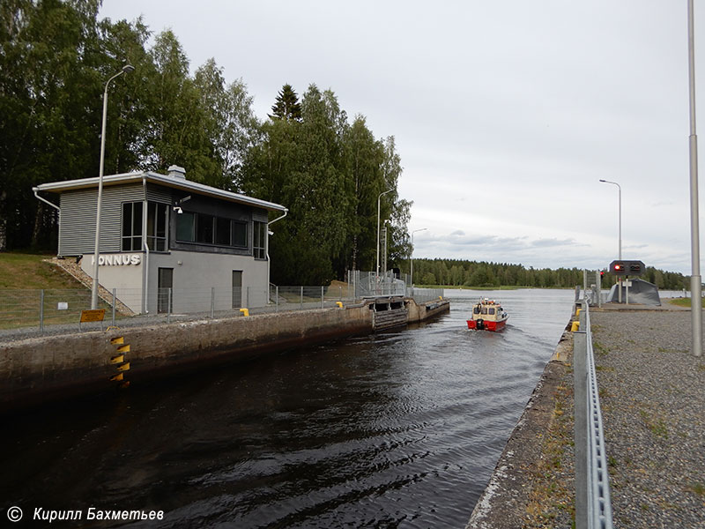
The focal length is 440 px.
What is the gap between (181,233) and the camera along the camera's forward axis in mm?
22094

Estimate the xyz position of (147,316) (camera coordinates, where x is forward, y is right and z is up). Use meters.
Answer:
(18.28, -8.49, -2.17)

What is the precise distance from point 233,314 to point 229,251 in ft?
17.6

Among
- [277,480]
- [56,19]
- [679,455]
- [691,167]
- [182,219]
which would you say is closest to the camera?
[679,455]

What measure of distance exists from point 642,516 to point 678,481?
1.13 meters

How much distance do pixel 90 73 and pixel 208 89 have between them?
11789 mm

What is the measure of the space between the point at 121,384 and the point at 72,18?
27361mm

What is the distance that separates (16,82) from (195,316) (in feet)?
69.1

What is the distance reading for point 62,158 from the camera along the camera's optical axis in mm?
28078

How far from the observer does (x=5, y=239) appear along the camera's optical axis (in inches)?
1104

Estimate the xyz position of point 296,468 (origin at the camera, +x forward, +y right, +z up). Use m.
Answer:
(8.34, -1.06, -3.86)

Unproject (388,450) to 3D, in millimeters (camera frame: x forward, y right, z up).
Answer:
(9289, 751, -3905)

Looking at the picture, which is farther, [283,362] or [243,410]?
[283,362]

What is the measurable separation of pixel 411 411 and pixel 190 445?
569 centimetres

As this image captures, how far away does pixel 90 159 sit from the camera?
30.1 m

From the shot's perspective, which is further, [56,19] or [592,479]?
[56,19]

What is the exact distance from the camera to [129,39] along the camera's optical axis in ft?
112

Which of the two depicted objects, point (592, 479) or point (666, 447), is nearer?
point (592, 479)

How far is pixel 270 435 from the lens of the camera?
10.0m

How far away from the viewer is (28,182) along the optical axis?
2700 cm

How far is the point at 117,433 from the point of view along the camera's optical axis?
398 inches

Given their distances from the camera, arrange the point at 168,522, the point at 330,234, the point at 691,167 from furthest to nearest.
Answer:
the point at 330,234 → the point at 691,167 → the point at 168,522

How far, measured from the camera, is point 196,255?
22594 mm
